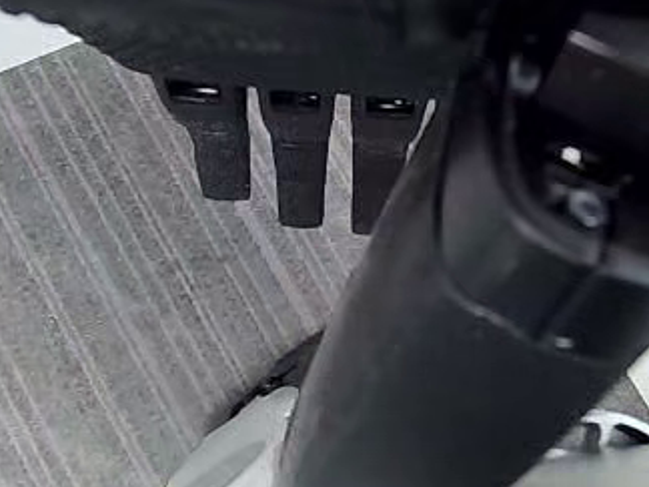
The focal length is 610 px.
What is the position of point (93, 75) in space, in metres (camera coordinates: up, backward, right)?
(0.161, -0.607, -0.218)

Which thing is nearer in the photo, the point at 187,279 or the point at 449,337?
the point at 449,337

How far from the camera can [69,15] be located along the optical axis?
0.069 meters

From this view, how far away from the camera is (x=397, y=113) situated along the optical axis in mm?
112

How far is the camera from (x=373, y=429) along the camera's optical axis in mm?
71

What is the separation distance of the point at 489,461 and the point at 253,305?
1.720 ft

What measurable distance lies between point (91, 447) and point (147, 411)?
0.175 feet

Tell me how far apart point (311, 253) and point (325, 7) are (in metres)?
0.537

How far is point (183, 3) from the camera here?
64 mm

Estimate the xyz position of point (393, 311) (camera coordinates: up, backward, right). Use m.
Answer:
(-0.007, -0.063, 0.007)

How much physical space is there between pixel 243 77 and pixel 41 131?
573 millimetres

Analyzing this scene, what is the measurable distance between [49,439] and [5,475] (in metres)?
0.043

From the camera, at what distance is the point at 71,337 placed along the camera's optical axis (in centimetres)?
57.1

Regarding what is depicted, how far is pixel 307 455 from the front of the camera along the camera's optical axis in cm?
8.4

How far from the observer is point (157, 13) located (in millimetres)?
65

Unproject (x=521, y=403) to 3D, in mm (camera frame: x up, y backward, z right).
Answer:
(-16, -60, 20)

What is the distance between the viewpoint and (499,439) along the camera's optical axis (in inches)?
2.54

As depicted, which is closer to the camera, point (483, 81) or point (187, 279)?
point (483, 81)

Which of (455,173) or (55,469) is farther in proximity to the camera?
(55,469)

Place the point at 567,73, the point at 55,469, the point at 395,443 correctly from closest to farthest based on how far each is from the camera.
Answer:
the point at 567,73, the point at 395,443, the point at 55,469

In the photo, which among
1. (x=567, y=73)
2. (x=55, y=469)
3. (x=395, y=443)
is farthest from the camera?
(x=55, y=469)

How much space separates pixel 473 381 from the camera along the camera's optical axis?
0.060 m

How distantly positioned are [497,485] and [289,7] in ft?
0.192
